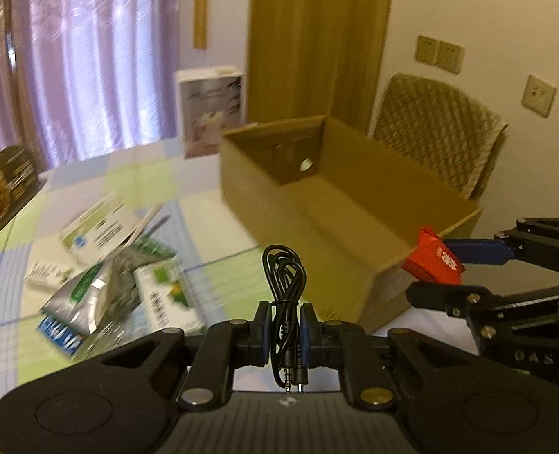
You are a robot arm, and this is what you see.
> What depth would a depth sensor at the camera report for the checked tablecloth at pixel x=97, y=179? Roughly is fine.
I'd estimate 57 centimeters.
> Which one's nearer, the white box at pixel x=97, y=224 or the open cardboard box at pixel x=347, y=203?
Closer: the white box
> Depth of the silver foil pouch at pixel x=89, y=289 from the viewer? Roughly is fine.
About 29 centimeters.
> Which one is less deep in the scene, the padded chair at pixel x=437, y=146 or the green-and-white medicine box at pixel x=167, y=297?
Going with the green-and-white medicine box.
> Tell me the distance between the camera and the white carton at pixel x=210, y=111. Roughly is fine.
Approximately 60 centimeters.
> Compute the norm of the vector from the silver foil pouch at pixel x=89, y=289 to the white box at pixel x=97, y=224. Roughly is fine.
Estimated: 13 centimeters.
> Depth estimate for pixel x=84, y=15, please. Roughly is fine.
About 92 centimeters.
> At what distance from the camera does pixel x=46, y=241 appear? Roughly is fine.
I'd say 42 centimeters.
